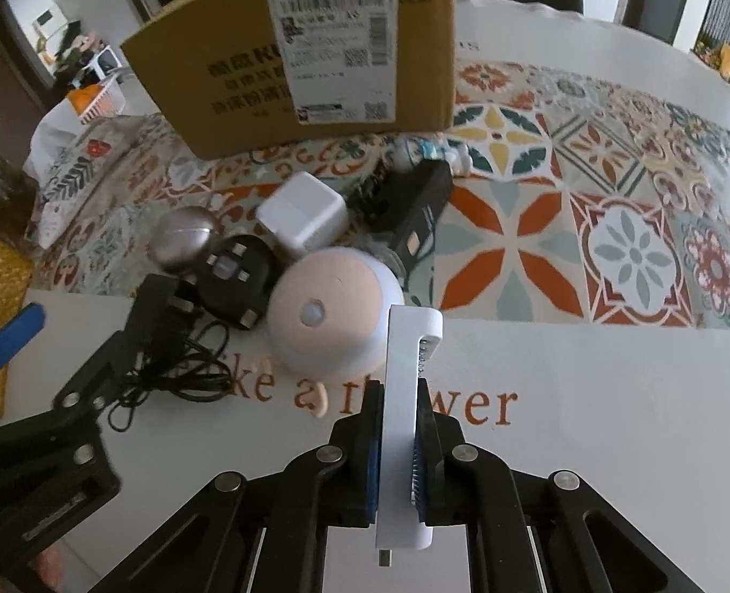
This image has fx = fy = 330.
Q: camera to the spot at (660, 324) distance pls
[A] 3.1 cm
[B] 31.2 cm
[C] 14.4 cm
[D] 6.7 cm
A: [C] 14.4 cm
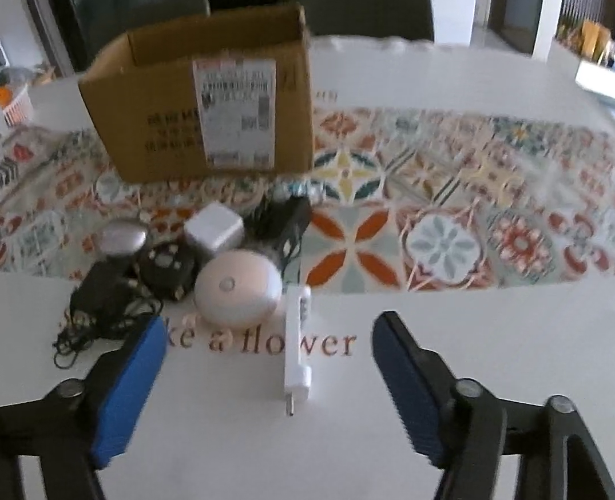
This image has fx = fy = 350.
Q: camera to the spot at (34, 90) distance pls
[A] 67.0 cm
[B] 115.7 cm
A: [A] 67.0 cm
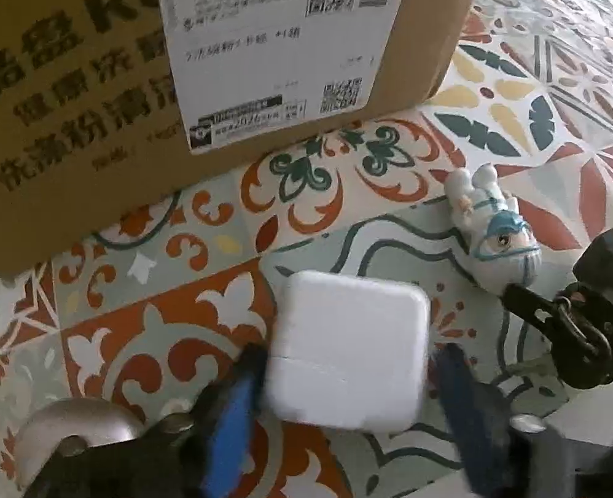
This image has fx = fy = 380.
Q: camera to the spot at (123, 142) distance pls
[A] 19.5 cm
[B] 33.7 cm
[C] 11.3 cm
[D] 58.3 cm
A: [C] 11.3 cm
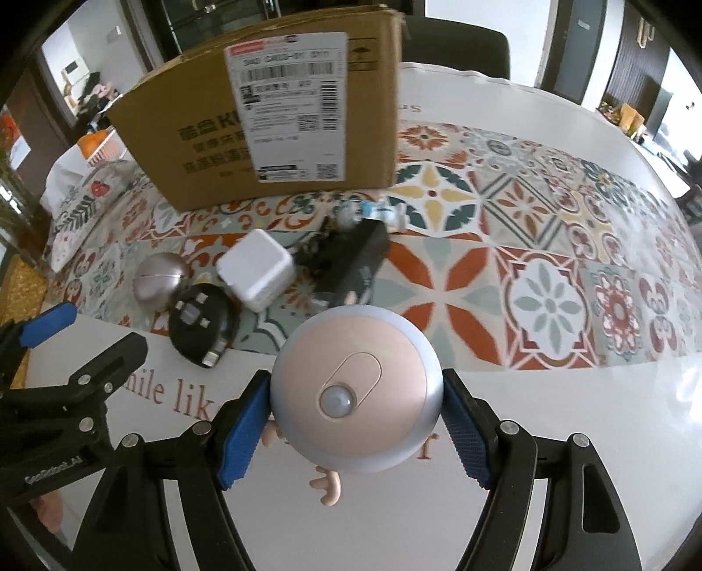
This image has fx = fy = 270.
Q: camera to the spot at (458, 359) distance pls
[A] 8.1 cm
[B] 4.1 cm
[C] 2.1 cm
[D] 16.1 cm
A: [D] 16.1 cm
